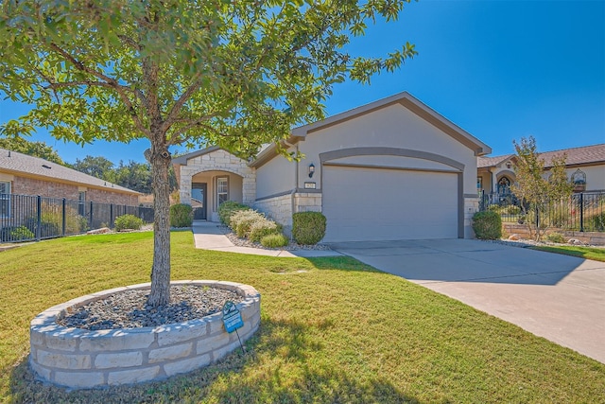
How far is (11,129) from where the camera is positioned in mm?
3502

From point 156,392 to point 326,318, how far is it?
1980 mm

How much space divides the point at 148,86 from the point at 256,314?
2818 millimetres

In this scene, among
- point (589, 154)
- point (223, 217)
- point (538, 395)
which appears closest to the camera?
point (538, 395)

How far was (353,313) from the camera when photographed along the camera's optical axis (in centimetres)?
397

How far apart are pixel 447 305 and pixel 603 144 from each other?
2928cm

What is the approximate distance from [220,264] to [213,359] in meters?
3.55

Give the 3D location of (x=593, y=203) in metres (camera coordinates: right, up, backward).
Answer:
(11.48, -0.07, -12.31)

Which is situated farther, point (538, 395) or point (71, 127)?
point (71, 127)

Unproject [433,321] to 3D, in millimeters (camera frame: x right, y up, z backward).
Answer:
(1608, -1463, -3828)

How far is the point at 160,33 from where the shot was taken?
2143mm

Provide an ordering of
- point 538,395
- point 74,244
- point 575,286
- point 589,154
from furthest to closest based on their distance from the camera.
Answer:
point 589,154, point 74,244, point 575,286, point 538,395

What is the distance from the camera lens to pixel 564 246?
34.7 feet

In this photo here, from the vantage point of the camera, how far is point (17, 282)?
5445 millimetres

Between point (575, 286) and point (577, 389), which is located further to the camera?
point (575, 286)

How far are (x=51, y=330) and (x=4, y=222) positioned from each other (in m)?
13.3

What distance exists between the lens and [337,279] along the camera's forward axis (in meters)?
5.38

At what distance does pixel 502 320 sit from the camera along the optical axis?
393cm

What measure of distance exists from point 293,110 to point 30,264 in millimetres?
6834

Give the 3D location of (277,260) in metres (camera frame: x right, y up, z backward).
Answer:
(-0.56, -1.30, -6.93)

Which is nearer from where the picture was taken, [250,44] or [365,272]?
[250,44]

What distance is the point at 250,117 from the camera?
12.7ft

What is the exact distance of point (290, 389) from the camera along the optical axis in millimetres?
2652
